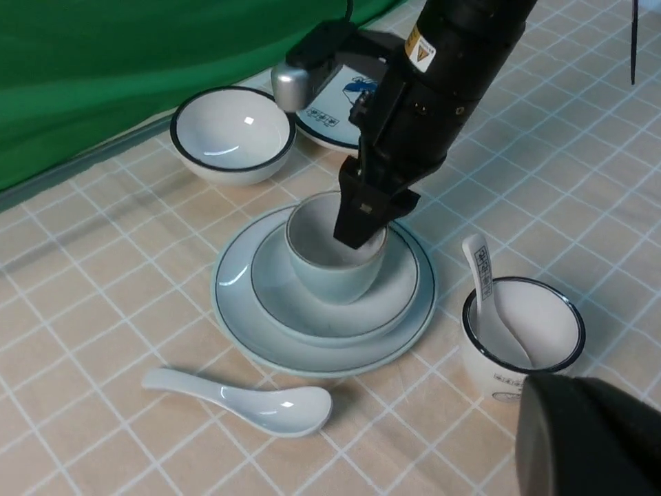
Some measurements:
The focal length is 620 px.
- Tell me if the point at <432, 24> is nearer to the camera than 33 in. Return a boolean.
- true
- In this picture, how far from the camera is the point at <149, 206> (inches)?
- 22.7 in
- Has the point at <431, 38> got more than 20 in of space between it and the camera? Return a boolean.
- false
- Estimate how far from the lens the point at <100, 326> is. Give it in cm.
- 48.8 cm
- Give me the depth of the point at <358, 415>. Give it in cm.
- 43.7 cm
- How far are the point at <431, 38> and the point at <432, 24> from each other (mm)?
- 7 mm
